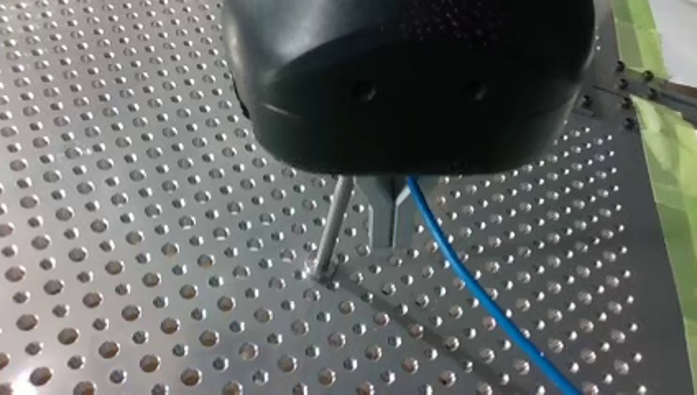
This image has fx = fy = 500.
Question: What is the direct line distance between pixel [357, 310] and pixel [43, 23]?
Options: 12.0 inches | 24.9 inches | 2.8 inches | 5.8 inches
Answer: 12.0 inches

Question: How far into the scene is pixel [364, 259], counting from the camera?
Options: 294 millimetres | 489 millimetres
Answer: 294 millimetres

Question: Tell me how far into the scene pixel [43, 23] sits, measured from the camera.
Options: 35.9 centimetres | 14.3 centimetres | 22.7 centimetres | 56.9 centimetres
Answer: 35.9 centimetres

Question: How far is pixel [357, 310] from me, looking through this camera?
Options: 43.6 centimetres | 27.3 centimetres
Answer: 27.3 centimetres

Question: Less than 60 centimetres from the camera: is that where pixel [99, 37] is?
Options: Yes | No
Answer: Yes

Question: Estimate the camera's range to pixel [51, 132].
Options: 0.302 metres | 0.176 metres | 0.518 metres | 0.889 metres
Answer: 0.302 metres

